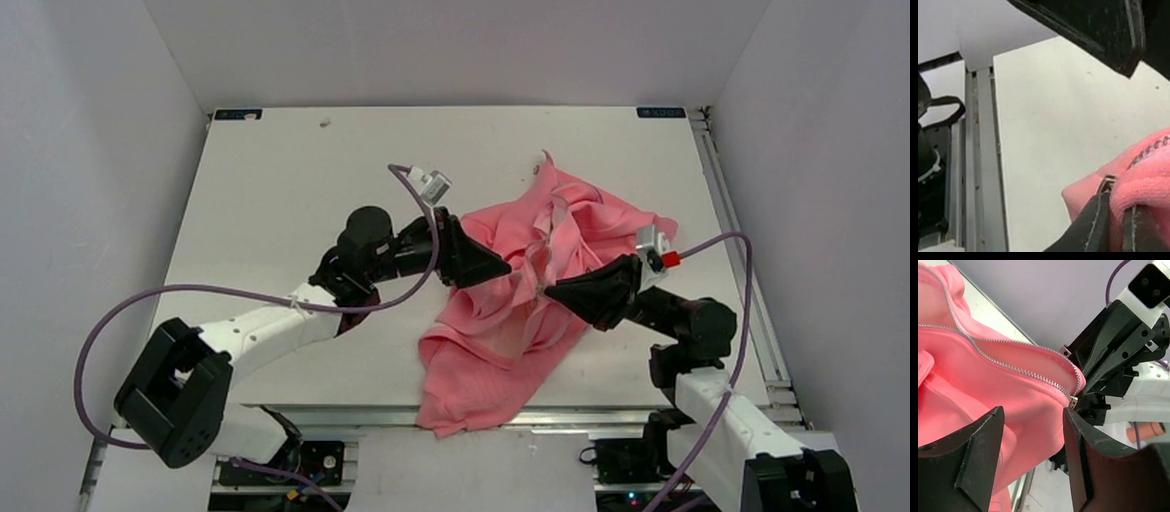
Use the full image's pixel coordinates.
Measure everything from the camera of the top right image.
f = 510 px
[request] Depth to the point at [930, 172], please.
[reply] 605 millimetres
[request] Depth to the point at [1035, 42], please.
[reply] 889 millimetres
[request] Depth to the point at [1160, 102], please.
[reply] 605 millimetres
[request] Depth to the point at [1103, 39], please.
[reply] 193 millimetres
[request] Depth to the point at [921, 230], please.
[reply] 543 millimetres
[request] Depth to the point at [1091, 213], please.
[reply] 124 millimetres
